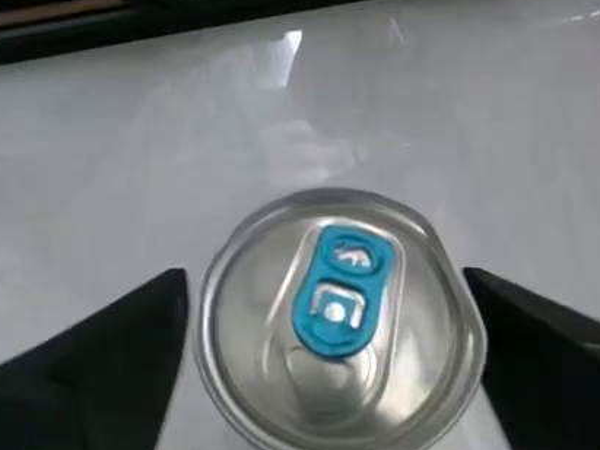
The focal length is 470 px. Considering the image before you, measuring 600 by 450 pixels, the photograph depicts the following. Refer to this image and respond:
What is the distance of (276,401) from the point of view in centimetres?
8.5

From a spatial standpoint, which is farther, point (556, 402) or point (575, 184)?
point (575, 184)

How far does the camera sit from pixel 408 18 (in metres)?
0.33

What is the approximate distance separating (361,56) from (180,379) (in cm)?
22.3

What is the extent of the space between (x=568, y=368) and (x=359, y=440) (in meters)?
0.04

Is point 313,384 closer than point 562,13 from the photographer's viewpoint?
Yes

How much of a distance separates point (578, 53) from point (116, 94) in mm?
297

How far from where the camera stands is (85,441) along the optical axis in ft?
0.20

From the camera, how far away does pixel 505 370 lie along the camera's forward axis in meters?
0.09

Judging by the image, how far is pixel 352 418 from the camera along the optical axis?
0.272ft

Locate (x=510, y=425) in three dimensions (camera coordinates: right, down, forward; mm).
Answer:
(39, 37, 90)

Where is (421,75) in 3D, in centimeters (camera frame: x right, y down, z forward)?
(7.6, -9.4, 30.0)

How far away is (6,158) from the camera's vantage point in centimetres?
27.9

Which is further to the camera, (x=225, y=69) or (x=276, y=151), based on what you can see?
(x=225, y=69)

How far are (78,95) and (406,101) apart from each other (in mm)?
209

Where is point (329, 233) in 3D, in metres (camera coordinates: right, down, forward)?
(0.006, 0.002, 0.096)

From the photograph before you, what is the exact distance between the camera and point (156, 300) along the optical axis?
0.09 metres

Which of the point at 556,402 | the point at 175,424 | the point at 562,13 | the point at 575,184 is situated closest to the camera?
the point at 556,402

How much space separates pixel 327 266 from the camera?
9.3cm

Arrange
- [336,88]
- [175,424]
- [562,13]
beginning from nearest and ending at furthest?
[175,424] → [336,88] → [562,13]

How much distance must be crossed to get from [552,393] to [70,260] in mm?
234

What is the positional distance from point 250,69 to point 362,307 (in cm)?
25.0

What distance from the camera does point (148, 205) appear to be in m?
0.26
